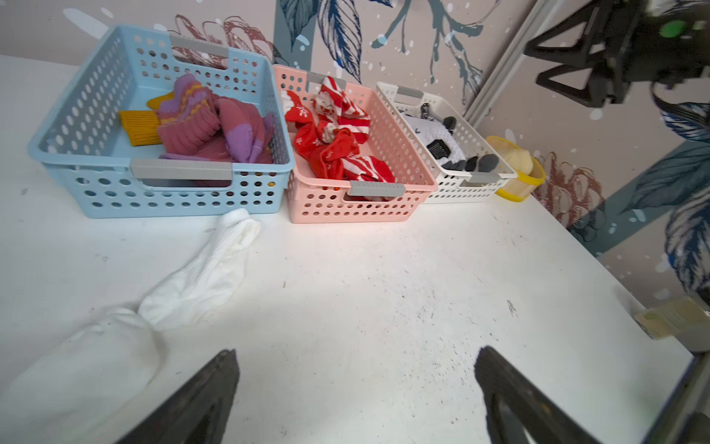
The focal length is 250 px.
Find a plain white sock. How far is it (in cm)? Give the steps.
Position in the image: (207, 276)
Opposite edges: (190, 260), (229, 298)
Apparent span = sqrt((229 - 190)^2 + (298 - 260)^2) = 54 px
True span: about 5.4 cm
Depth = focal length * true span / apparent span = 250 * 5.4 / 54 = 25.0 cm
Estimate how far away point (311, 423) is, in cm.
21.1
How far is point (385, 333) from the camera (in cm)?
28.3
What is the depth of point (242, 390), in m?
0.210
